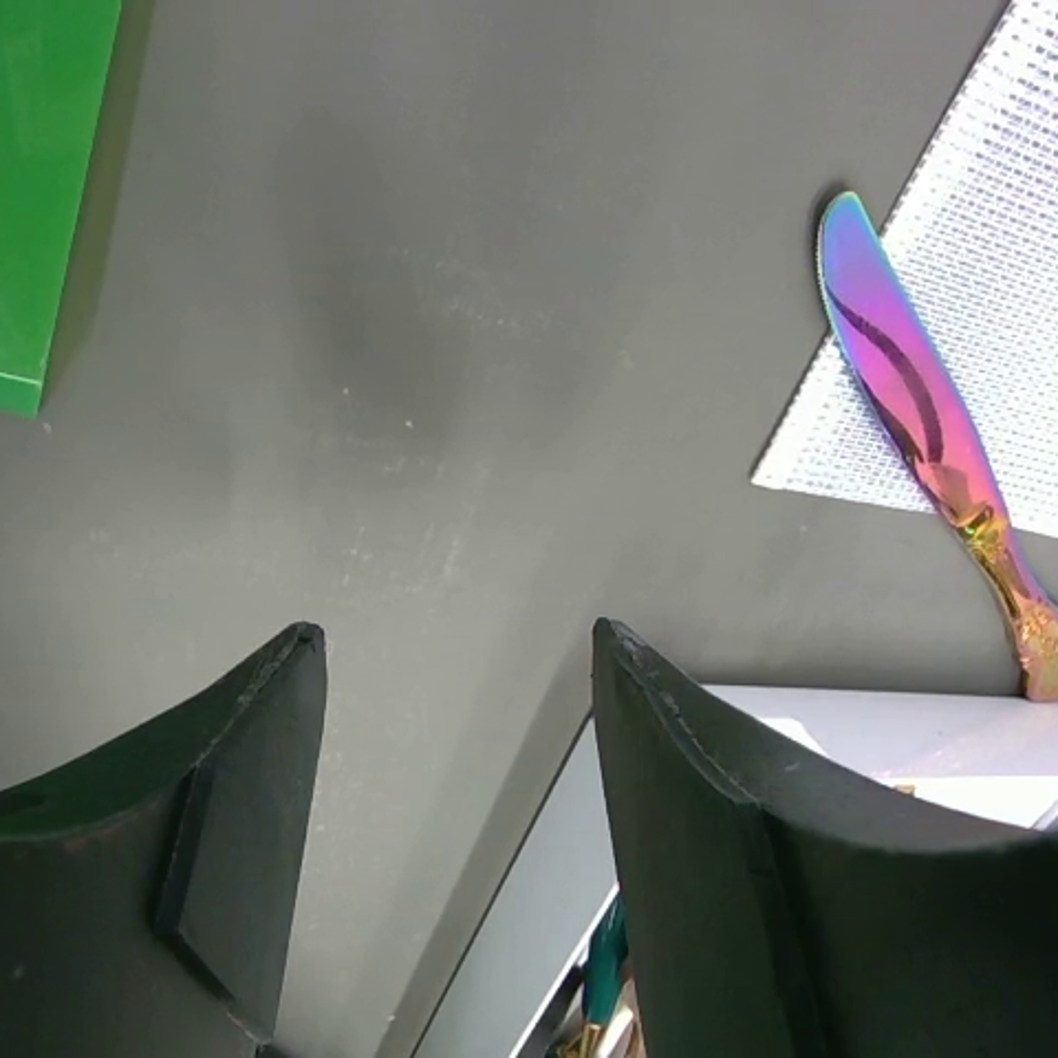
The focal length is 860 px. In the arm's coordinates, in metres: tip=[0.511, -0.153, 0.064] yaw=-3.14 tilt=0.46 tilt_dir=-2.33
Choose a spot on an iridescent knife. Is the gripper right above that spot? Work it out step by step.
Iridescent knife: at (887, 347)
Where the gripper would land: (395, 528)
Error right in the picture ≈ 0.111 m
Error up in the picture ≈ 0.029 m
Picture right, in the arm's axes = (cos(yaw), sin(yaw)) = (cos(-3.14), sin(-3.14)) = (-1.000, -0.002)
Picture up, in the arm's axes = (-sin(yaw), cos(yaw)) = (0.002, -1.000)
Move = error right × picture right + error up × picture up = 0.111 × (-1.000, -0.002) + 0.029 × (0.002, -1.000) = (-0.111, -0.029) m
New position = tip + move = (0.511, -0.153) + (-0.111, -0.029) = (0.400, -0.182) m
Length of the move = √((-0.111)² + (-0.029)²) = 0.115 m
Lined up (within 0.02 m)? 0.115 ≥ 0.02, so no
